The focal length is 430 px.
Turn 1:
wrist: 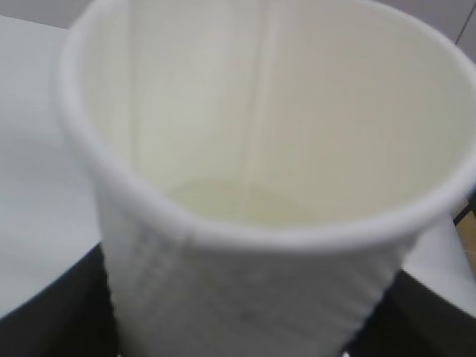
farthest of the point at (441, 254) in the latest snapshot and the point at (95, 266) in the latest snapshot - The point at (441, 254) in the latest snapshot.
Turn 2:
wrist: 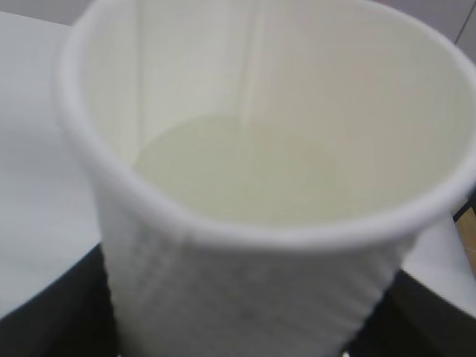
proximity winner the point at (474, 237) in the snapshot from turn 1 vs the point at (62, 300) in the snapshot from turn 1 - The point at (62, 300) in the snapshot from turn 1.
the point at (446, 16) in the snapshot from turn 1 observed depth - 1.379 meters.
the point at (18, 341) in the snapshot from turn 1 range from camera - 0.070 meters.
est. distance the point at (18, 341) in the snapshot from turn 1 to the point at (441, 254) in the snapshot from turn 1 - 0.296 meters.
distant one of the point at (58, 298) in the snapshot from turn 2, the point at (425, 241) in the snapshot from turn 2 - The point at (425, 241) in the snapshot from turn 2.
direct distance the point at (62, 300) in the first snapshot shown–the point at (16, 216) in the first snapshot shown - 0.208 meters.
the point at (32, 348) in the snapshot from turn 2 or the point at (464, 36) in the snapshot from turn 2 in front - The point at (32, 348) in the snapshot from turn 2.
